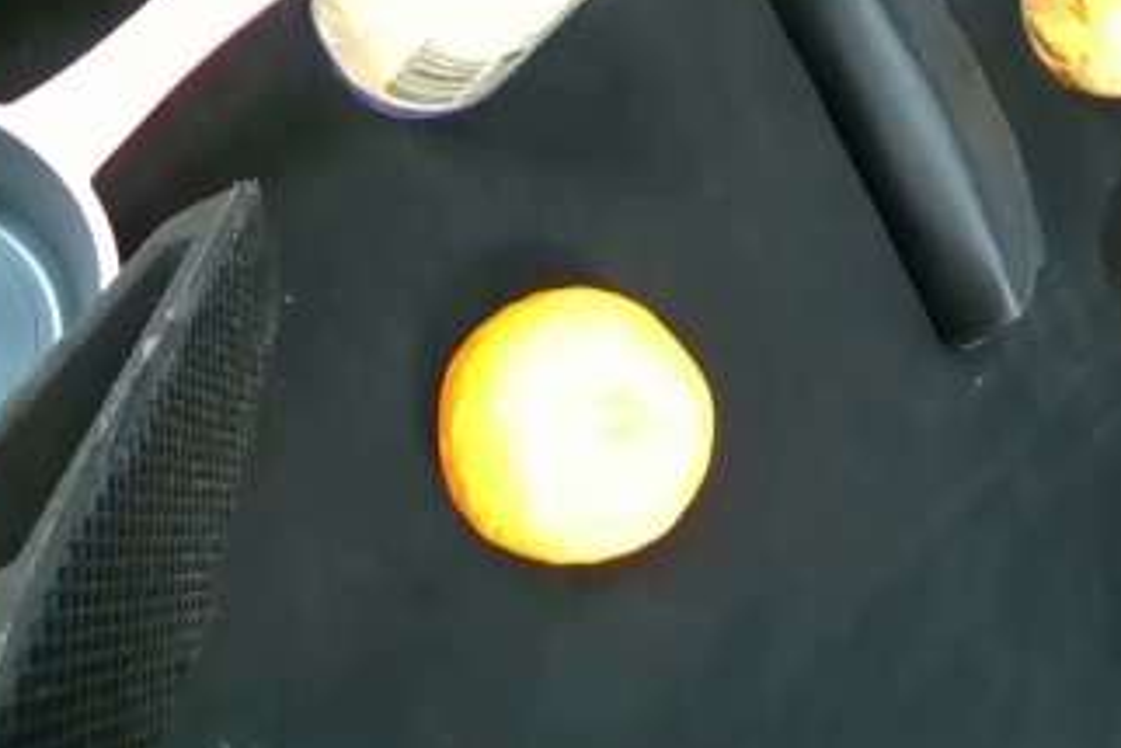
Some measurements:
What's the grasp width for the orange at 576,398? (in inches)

Just about 2.8 in.

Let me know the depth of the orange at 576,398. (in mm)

About 287 mm from the camera.

